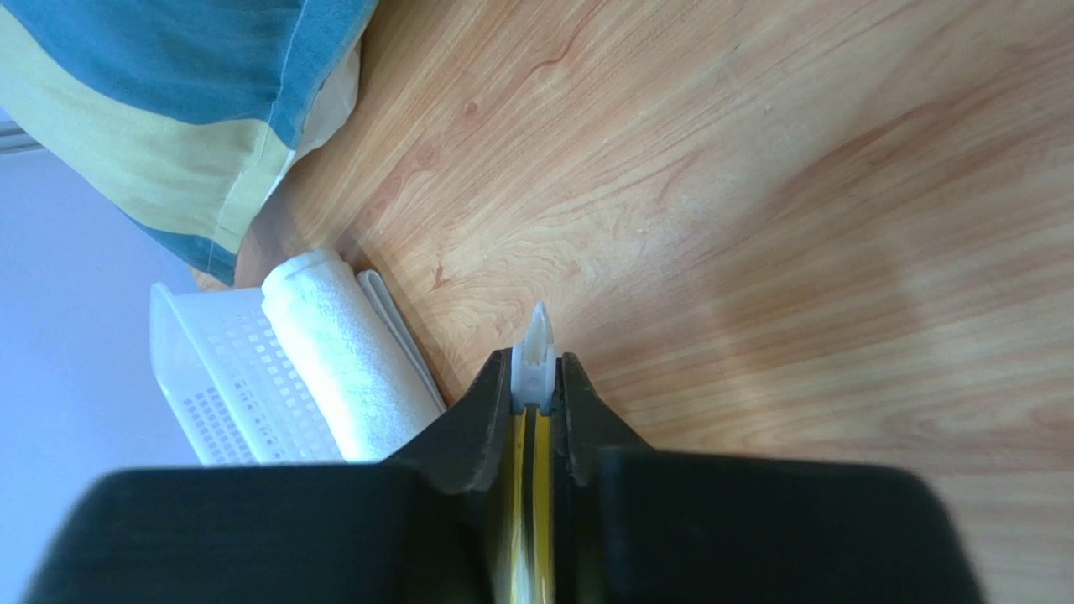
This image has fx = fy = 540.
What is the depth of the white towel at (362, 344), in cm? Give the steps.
True span ~ 7.8 cm
Edge pixels: (301, 377), (404, 323)
Apparent span = sqrt((404 - 301)**2 + (377 - 323)**2) = 116 px
Depth = focal length * true span / apparent span = 540 * 7.8 / 116 = 36.3 cm
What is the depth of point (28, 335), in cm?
71.0
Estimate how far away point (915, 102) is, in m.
0.142
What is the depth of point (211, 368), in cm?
40.5
